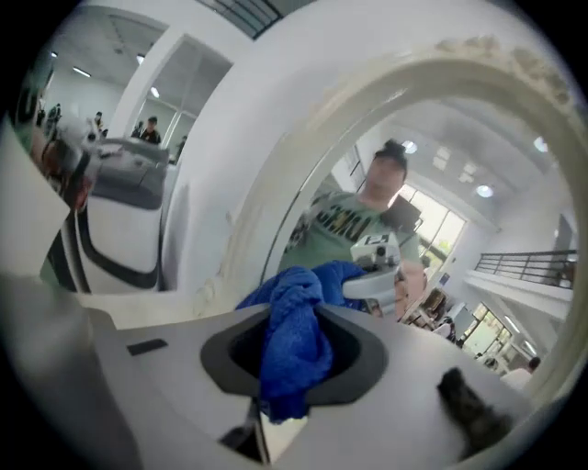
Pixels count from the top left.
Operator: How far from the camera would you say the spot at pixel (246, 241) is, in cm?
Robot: 16.6
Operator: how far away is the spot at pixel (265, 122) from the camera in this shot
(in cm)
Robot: 25.1
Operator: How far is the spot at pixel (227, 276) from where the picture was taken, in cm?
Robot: 17.4
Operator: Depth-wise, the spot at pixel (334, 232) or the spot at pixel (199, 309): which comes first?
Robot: spot at pixel (199, 309)
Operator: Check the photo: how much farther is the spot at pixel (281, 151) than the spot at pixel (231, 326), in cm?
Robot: 9.1
